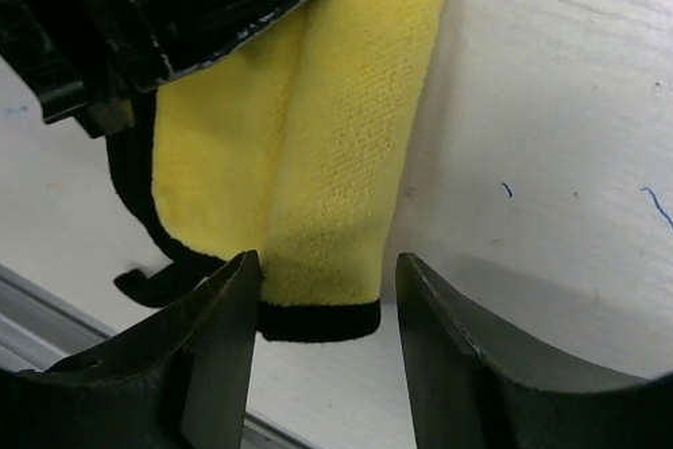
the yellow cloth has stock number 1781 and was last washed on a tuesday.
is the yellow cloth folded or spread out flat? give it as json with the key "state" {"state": "folded"}
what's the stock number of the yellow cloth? the yellow cloth's stock number is 1781.
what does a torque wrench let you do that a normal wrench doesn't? it lets you tighten a bolt to a specific set torque.
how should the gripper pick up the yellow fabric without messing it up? pinch it gently through all the layers and lift slowly so it doesn't bunch up or come undone.
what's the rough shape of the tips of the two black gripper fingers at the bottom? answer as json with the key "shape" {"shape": "tapered"}
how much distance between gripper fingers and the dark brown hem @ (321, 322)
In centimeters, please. approximately 1.9 centimeters
